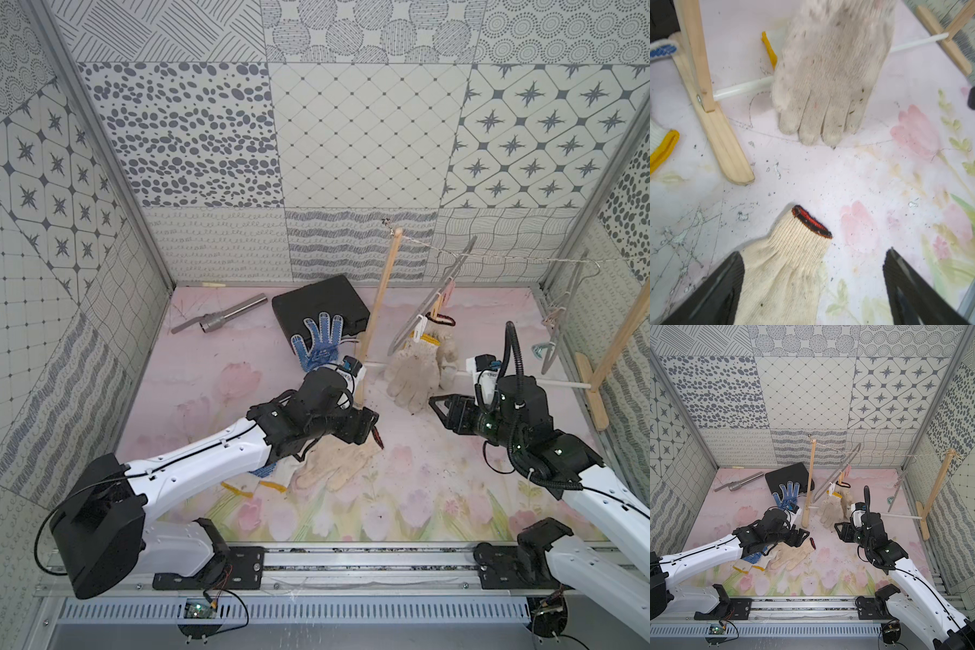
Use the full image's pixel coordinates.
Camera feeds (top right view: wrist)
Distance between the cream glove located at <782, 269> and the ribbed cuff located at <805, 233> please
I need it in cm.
4.5 centimetres
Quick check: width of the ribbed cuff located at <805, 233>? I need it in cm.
6.6 centimetres
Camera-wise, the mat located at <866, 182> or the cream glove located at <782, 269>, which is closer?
The cream glove
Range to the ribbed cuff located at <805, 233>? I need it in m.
0.225 metres
